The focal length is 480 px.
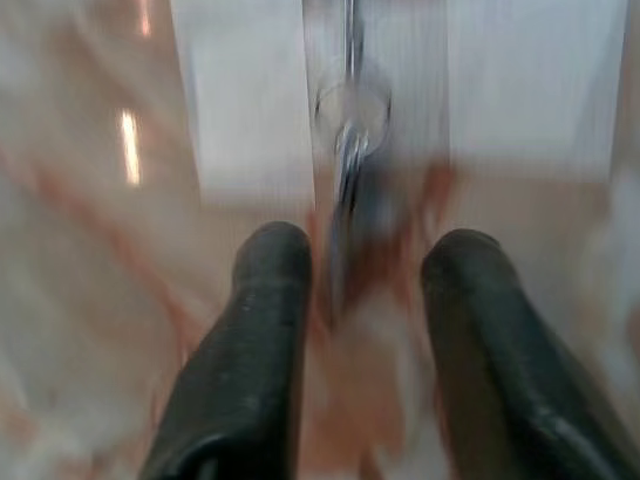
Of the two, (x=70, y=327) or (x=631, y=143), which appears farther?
(x=70, y=327)

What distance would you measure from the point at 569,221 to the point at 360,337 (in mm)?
63

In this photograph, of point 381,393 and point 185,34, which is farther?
point 381,393

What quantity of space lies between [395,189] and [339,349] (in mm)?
52

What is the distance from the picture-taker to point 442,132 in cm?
10.8

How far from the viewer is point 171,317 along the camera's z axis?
0.160 meters

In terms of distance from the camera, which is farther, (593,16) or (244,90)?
(244,90)

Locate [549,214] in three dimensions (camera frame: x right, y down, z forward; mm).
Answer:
(54, -6, 108)

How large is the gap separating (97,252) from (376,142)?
0.102 m

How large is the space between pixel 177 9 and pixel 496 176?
0.088m

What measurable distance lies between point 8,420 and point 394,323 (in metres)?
0.189

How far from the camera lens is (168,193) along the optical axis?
0.140 metres

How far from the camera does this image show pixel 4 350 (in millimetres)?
195

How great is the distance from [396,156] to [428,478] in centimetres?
10.5

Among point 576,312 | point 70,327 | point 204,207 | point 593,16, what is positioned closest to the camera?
point 593,16

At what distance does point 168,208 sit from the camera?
0.142m

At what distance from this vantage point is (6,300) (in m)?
0.183

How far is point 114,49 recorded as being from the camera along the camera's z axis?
5.03 inches

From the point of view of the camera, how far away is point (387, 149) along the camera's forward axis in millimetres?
113

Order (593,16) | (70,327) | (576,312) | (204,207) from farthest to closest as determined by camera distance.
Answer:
(70,327), (204,207), (576,312), (593,16)

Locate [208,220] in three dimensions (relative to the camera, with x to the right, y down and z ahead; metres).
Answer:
(-0.032, -0.006, 0.139)

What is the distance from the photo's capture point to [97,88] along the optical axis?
134 mm

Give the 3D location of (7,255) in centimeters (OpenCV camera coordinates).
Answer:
(-11.3, 0.6, 17.3)
